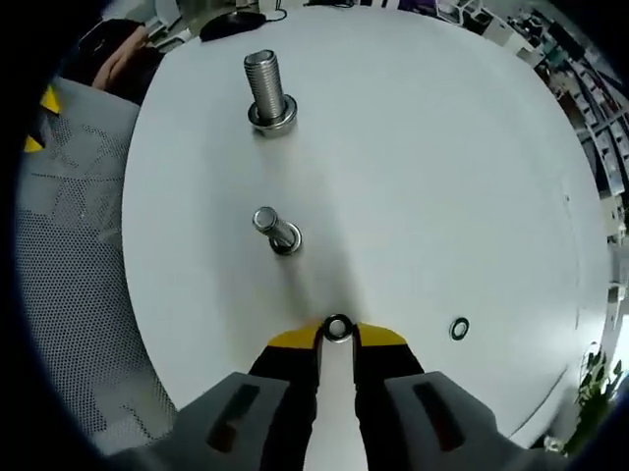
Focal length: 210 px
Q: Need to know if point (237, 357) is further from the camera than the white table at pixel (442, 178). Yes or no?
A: No.
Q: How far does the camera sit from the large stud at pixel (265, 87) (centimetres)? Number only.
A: 9.7
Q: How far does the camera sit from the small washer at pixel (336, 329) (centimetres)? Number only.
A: 12.0
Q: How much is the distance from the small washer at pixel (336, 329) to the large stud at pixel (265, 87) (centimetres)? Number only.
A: 15.4
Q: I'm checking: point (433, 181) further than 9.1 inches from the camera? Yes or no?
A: No.
